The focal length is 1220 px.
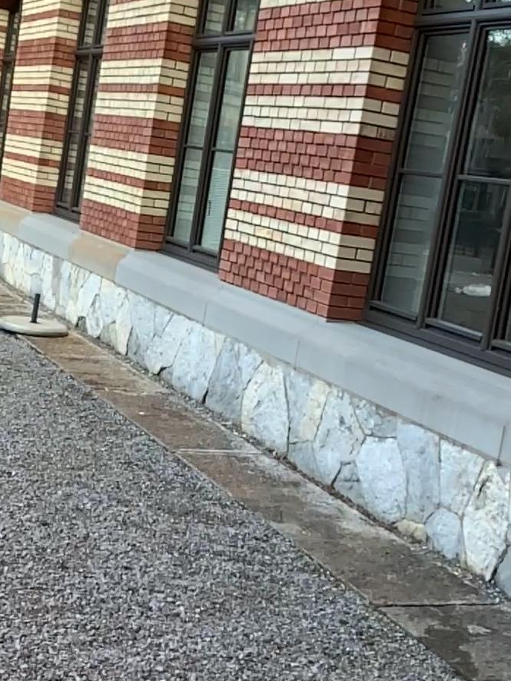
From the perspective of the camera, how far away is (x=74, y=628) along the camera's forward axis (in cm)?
416

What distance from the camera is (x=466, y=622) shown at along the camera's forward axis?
476cm

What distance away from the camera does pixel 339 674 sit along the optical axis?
4125mm

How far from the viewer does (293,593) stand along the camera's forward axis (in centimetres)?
483
